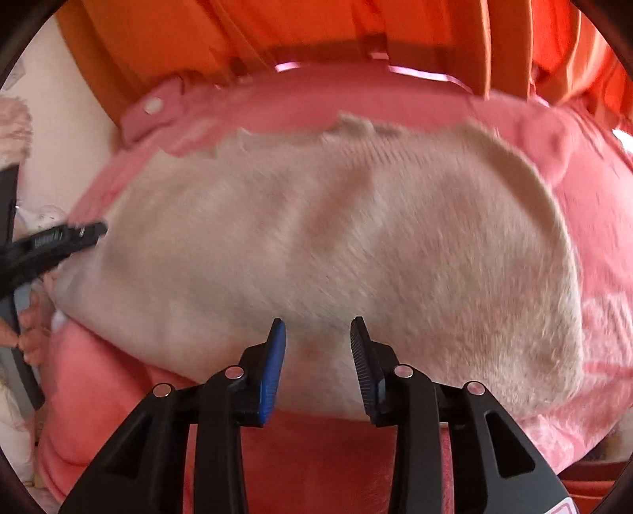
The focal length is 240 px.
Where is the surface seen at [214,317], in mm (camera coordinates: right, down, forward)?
(-70, 37, 150)

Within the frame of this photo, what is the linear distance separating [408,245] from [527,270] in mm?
82

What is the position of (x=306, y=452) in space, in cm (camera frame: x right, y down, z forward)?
(-0.8, 11.6, 11.6)

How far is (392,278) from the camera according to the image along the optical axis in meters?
0.138

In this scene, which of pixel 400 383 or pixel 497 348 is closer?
pixel 400 383

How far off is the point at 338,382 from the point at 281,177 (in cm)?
16.1

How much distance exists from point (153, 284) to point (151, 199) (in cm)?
12.6

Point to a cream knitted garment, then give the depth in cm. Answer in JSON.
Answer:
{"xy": [316, 245], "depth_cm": 15.8}

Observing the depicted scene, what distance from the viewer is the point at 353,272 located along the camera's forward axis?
0.146 m

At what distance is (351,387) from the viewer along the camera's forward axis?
12.0 cm

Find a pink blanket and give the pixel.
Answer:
(594,221)

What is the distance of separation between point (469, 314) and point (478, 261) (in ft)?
0.109

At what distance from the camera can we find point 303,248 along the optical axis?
0.521 feet

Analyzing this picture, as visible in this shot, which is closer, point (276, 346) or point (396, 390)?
point (396, 390)

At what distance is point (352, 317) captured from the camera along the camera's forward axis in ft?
0.446

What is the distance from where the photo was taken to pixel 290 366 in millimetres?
133

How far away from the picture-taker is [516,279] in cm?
11.0

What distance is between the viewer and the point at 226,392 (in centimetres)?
6.5

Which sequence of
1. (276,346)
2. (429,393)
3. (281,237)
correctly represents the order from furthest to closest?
(281,237)
(276,346)
(429,393)
